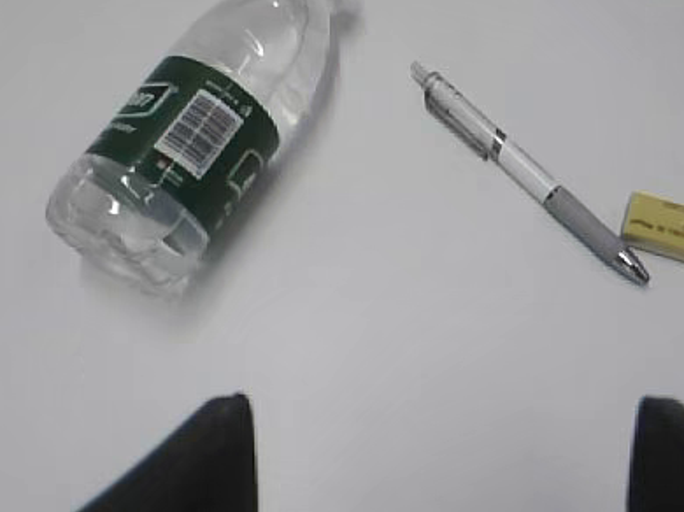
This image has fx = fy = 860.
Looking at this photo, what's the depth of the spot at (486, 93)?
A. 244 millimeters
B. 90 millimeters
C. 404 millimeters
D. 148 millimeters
C
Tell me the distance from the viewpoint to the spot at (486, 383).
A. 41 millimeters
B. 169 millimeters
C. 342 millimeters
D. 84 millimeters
C
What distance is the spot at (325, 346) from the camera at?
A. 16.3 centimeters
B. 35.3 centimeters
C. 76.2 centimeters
B
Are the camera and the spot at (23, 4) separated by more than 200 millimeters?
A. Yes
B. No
A
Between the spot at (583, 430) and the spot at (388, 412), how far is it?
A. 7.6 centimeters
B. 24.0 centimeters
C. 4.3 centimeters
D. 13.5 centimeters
A
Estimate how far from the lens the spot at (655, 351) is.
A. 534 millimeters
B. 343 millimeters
B
